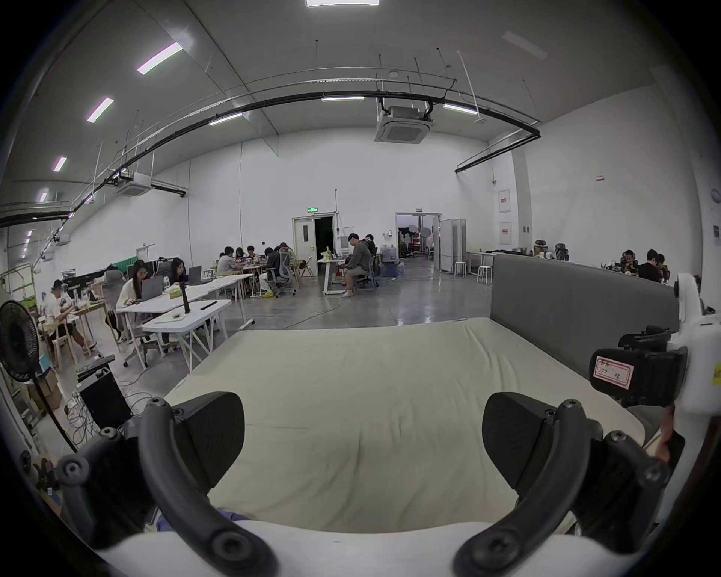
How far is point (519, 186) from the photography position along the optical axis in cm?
549.2

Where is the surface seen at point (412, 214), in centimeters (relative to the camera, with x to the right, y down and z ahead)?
(176.0, -255.5, 684.1)

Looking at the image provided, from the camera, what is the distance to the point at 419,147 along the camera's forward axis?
631.4cm

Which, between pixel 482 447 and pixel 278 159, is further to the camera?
pixel 278 159

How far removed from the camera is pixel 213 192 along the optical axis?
6170 mm

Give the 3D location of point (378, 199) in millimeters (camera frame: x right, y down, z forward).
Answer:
(572, -2976, 6666)

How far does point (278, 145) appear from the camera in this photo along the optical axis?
601.2cm

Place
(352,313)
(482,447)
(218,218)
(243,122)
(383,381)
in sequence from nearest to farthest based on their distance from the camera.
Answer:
1. (482,447)
2. (383,381)
3. (352,313)
4. (243,122)
5. (218,218)

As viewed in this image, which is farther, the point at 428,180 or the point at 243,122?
the point at 428,180

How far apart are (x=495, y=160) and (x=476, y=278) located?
505.1cm

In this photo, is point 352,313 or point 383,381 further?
point 352,313

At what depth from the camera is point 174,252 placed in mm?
6505

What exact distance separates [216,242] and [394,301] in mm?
6822

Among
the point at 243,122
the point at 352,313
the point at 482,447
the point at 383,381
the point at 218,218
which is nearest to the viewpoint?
the point at 482,447

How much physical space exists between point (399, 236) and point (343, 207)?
2.283 m

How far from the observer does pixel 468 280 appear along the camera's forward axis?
543.9cm

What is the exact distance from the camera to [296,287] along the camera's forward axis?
5.397 metres

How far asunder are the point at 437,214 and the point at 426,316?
521.9 centimetres

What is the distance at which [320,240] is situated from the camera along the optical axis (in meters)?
6.942

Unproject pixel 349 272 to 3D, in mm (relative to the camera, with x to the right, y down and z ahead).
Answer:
(-221, -341, 4178)

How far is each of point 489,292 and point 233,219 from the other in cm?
808.2

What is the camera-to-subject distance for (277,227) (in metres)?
6.652

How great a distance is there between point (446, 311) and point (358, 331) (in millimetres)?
2202
